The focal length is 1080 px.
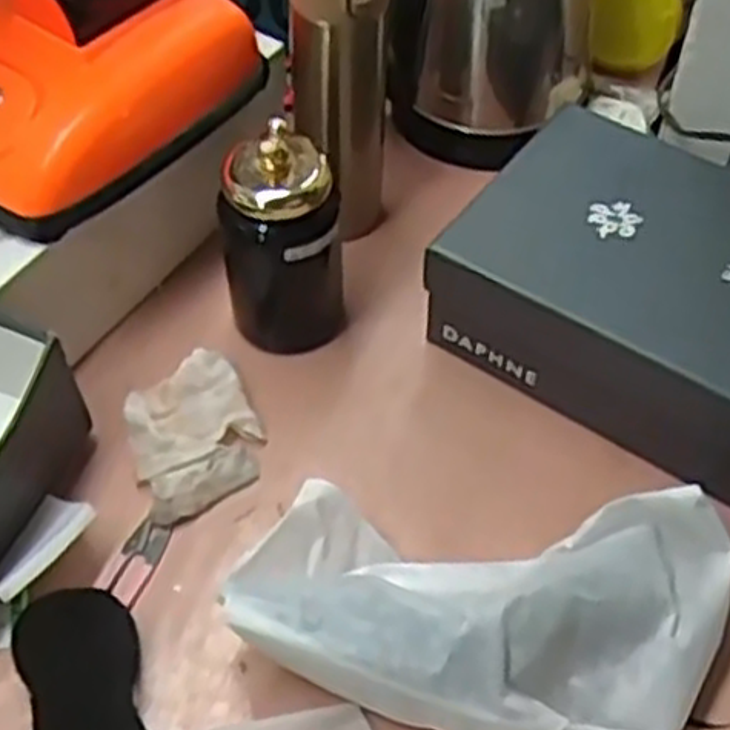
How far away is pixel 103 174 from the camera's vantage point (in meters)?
0.670

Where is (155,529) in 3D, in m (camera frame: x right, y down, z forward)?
(-0.130, 0.102, 0.671)

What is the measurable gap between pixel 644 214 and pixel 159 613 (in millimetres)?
389

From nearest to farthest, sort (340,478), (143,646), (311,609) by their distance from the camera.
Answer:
(311,609)
(143,646)
(340,478)

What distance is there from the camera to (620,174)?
698mm

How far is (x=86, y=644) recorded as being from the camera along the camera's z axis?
594 millimetres

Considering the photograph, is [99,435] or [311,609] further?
[99,435]

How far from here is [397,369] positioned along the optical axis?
29.09 inches

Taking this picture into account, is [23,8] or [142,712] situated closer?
[142,712]

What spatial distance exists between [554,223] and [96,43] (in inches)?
11.91

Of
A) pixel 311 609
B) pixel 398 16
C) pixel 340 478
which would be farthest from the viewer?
pixel 398 16

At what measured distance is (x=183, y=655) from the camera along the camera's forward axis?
62.0 cm

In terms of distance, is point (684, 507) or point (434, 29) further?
point (434, 29)

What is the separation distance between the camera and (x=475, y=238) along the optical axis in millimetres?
676

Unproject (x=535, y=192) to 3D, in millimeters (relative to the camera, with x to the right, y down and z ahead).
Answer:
(109, -110, 696)

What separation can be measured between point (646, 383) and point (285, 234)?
236 mm

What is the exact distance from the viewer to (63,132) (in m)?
0.651

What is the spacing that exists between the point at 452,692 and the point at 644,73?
588mm

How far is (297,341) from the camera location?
74.2 cm

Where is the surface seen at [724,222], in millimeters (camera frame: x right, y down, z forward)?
(226, -90, 682)

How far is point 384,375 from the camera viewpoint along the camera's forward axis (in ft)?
2.402

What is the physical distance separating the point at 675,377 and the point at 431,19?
336 mm

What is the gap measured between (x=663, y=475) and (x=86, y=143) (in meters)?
0.415
